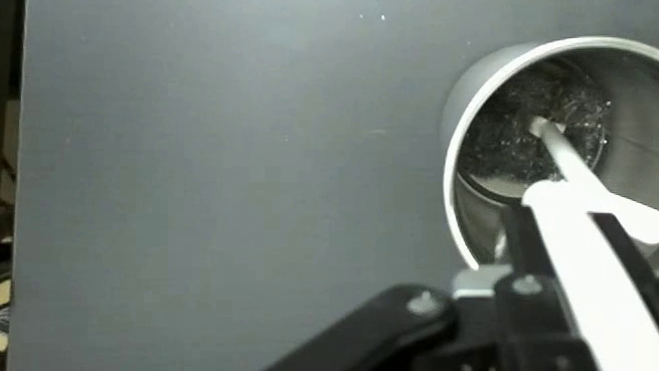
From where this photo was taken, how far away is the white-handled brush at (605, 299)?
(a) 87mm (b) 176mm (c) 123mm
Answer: (c)
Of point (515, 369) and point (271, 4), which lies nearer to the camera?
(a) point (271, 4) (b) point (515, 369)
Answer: (b)
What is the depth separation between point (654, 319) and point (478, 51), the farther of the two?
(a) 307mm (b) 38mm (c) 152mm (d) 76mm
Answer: (a)
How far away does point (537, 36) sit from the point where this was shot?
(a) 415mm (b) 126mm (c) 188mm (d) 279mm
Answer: (a)
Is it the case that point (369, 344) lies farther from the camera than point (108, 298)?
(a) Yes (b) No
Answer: (b)
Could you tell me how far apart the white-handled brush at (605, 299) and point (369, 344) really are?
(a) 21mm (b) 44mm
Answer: (b)
